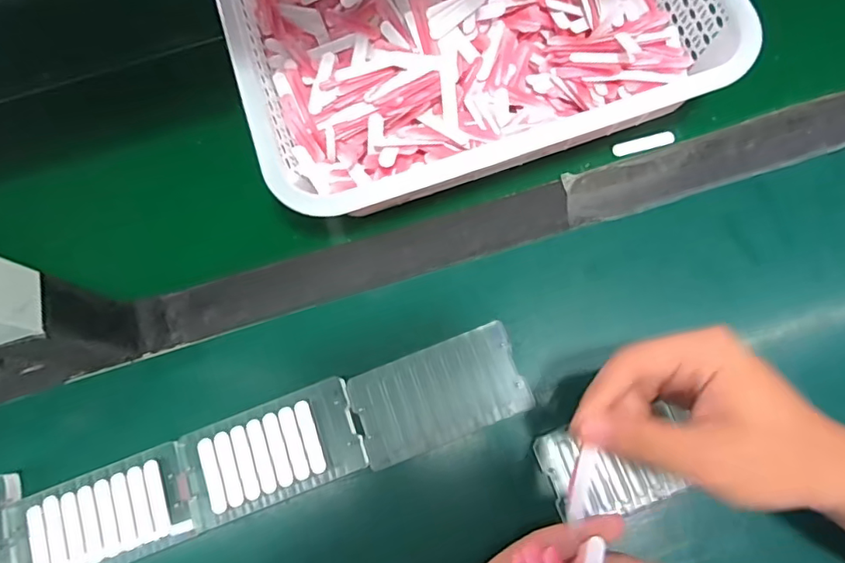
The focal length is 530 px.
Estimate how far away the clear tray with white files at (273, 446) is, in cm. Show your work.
Edge pixels: (189, 486), (353, 422)
Actual size ≈ 12.3 cm
Apparent size = √((353 - 189)² + (486 - 422)²) = 176 px
Depth = focal length · actual size / apparent size = 530 · 12.3 / 176 = 37.0 cm
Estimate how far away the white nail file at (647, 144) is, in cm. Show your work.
Edge pixels: (611, 152), (674, 136)
Actual size ≈ 5.3 cm
Apparent size = √((674 - 611)² + (152 - 136)²) = 65 px
Depth = focal length · actual size / apparent size = 530 · 5.3 / 65 = 43.2 cm
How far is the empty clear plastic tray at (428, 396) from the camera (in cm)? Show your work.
Edge pixels: (358, 429), (516, 366)
Actual size ≈ 12.2 cm
Apparent size = √((516 - 358)² + (429 - 366)²) = 170 px
Depth = focal length · actual size / apparent size = 530 · 12.2 / 170 = 38.0 cm
